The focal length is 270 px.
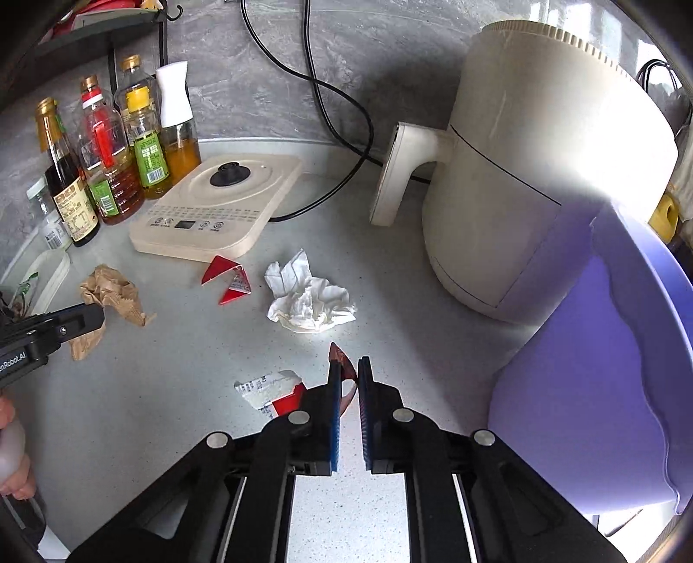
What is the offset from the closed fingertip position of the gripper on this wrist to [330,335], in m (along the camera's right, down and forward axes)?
(-0.014, -0.006, 0.080)

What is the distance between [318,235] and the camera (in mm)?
283

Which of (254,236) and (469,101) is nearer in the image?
(469,101)

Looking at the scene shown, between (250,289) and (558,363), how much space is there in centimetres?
23.5

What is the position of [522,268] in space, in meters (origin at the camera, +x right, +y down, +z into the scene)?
(0.135, -0.021, 0.170)

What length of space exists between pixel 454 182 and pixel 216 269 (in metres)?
0.21

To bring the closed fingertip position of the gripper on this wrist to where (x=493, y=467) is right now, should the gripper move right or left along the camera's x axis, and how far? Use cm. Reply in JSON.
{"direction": "right", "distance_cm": 3.4}

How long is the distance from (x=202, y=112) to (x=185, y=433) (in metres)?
0.45

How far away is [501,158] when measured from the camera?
13.7 cm

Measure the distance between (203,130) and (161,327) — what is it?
1.163 ft

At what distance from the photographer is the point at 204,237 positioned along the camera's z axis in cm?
22.8

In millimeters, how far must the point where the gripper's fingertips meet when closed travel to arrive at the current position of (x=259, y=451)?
77

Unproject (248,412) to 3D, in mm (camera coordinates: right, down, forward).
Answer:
(-68, 81, 164)

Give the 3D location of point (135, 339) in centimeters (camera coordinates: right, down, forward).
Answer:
(-19.1, 3.9, 18.3)

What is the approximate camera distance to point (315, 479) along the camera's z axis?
0.14 meters

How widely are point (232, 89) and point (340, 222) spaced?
283 mm

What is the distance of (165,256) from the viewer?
247 mm

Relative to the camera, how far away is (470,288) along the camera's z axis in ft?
0.69

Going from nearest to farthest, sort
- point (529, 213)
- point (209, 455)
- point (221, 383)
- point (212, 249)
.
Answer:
1. point (209, 455)
2. point (529, 213)
3. point (221, 383)
4. point (212, 249)

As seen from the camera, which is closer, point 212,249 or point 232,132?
point 212,249

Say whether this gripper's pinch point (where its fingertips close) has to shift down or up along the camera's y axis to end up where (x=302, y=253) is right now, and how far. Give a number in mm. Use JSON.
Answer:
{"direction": "up", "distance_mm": 74}

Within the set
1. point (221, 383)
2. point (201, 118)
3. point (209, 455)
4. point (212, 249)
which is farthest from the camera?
point (201, 118)

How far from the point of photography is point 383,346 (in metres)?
0.21

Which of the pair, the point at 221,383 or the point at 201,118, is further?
the point at 201,118

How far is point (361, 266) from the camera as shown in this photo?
10.22 inches

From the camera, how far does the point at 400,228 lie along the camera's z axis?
1.002 ft

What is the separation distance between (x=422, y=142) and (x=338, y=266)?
140mm
